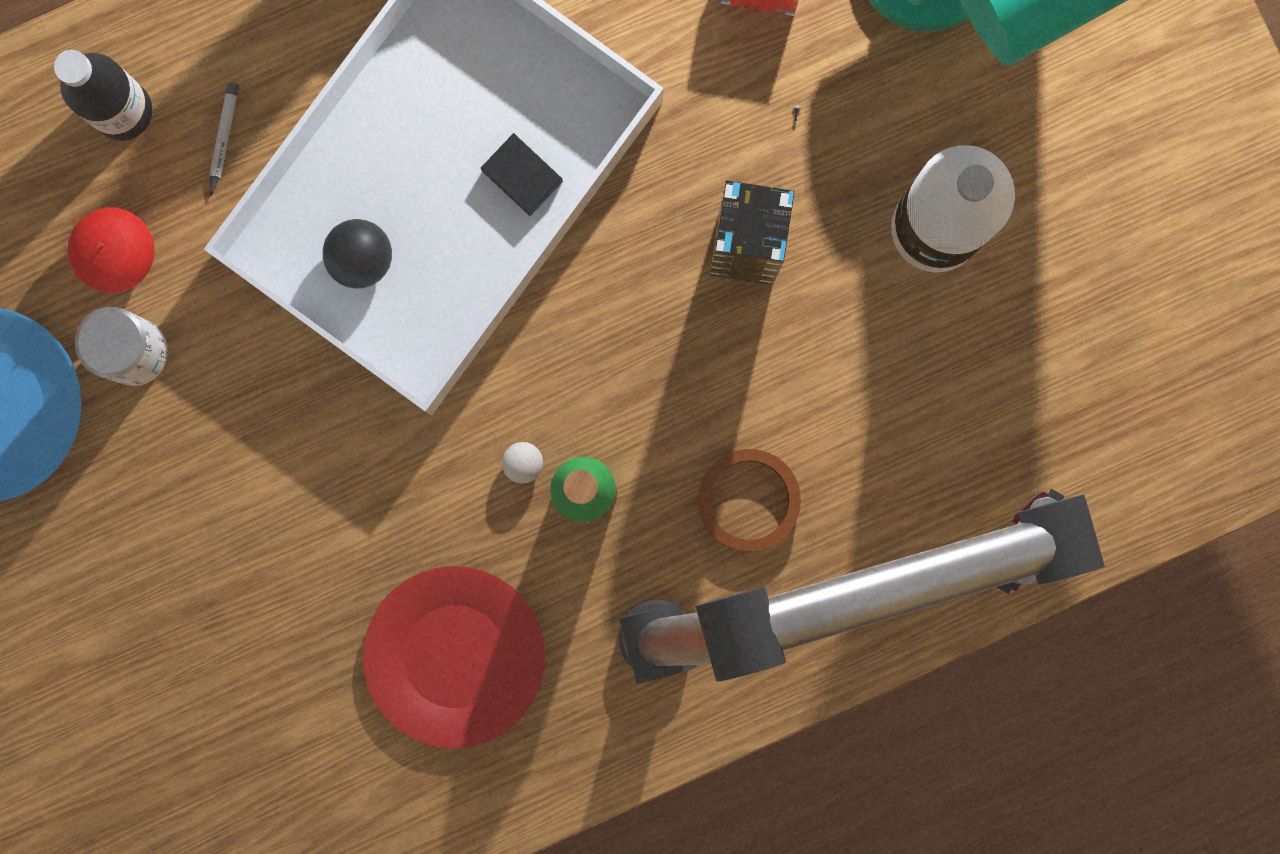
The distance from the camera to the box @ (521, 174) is 256 centimeters.
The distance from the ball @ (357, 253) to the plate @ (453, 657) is 40 centimeters.
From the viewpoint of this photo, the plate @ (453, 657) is 256 centimeters away.
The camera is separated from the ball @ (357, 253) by 252 centimeters.
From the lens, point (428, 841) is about 256 centimeters away.
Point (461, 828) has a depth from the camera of 256 centimeters.
